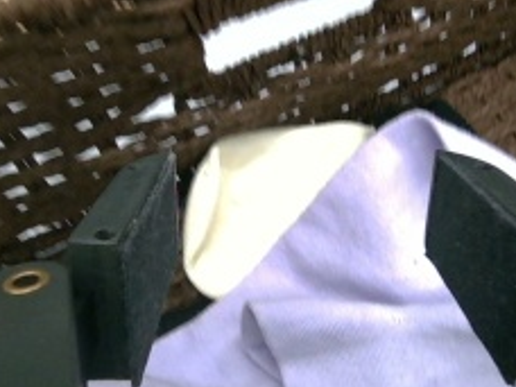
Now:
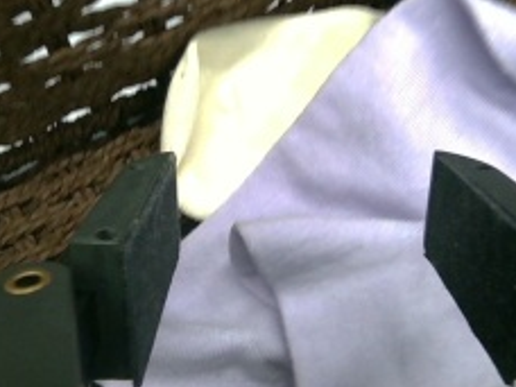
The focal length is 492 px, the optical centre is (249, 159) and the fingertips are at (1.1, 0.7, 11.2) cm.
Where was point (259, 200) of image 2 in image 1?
[266, 284]
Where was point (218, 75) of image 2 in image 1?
[233, 173]
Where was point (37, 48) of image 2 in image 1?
[89, 147]
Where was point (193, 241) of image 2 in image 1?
[209, 316]
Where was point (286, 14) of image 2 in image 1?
[292, 125]
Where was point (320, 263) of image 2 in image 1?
[318, 338]
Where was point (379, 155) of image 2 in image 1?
[368, 248]
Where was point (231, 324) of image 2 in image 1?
out of view
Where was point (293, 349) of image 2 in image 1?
out of view
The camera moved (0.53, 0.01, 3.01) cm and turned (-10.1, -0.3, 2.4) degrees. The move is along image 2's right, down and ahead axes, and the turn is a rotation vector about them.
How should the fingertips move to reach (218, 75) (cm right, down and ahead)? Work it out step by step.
Same point in image 1: (233, 173)
Lens distortion: small, but there's too little parallax to triangulate reliably
Depth ≈ 16.4 cm
Right of the camera = (x - centre x) × depth / focal length = (218 - 249) × 16.4 / 492 = -1.0 cm
Down from the camera = (y - centre y) × depth / focal length = (75 - 159) × 16.4 / 492 = -2.8 cm
Offset = (right, down, depth) - fingertips = (-1.0, -2.8, 16.4) - (1.1, 0.7, 11.2) = (-2.1, -3.5, 5.2) cm
Would closing now pinch that exact spot? no
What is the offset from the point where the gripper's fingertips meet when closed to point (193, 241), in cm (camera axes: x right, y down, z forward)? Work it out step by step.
Same point in image 1: (209, 316)
Lens distortion: small
Corrected for the turn = (209, 316) rotated by (10.1, 0.3, -2.4) degrees = (218, 226)
Disparity in x = 218 - 193 = 25 px
Pixels from centre = 218 - 249 = -31 px
Depth = (focal length × move right - pixels from centre × move ahead) / disparity = (492 × 0.53 - (-31) × 3.01) / 25 = (260.76 - (-93.31)) / 25 = 354.07 / 25 = 14.2 cm
Right of the camera = (x - centre x) × depth / focal length = (193 - 249) × 14.2 / 492 = -1.6 cm
Down from the camera = (y - centre y) × depth / focal length = (241 - 159) × 14.2 / 492 = 2.4 cm
Offset = (right, down, depth) - fingertips = (-1.6, 2.4, 14.2) - (1.1, 0.7, 11.2) = (-2.7, 1.7, 3.0) cm
Would closing now pinch that exact spot? no
